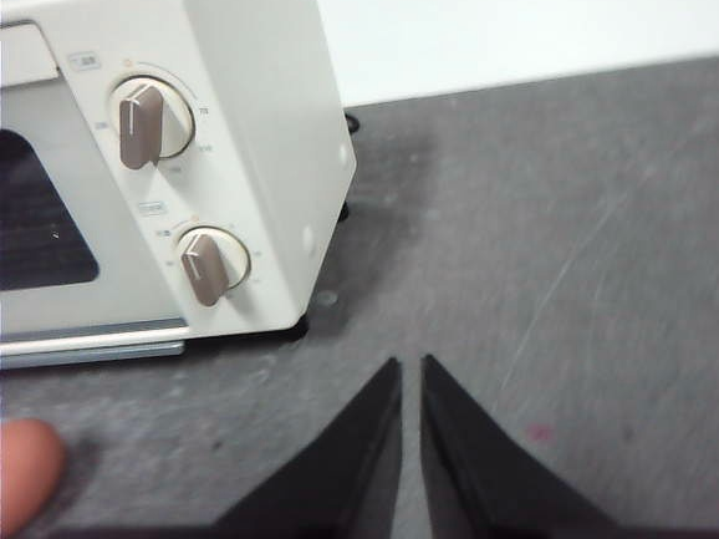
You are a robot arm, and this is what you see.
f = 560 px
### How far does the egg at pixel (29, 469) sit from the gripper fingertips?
23.0 cm

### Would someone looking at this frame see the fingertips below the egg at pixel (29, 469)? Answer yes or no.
No

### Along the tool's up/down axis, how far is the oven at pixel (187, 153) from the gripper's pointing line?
Up 1.6 cm

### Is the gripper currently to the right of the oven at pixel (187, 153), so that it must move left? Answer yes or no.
Yes

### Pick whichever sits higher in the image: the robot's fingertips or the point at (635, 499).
The robot's fingertips

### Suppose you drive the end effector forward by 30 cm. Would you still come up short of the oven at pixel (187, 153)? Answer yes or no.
No

